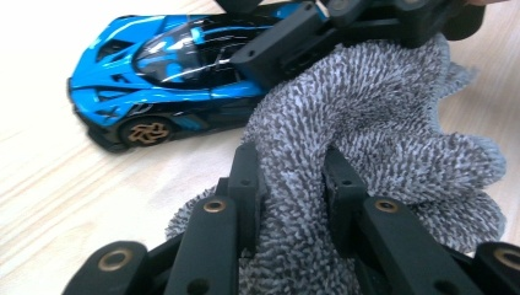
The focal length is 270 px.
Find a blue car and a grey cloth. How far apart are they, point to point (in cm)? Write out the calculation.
Blue car: pixel (160, 90), depth ≈ 11.7 cm
Grey cloth: pixel (356, 106), depth ≈ 8.6 cm
Offset in the image plane ≈ 7.6 cm
Depth offset = 11.7 − 8.6 = 3.1 cm
Distance = √(offset in the image plane² + depth offset²) = √(7.6² + 3.1²) = 8.2 cm
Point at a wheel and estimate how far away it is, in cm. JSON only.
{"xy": [146, 132], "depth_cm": 12.0}
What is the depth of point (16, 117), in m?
0.129
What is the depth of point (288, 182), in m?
0.073
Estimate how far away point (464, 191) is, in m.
0.076
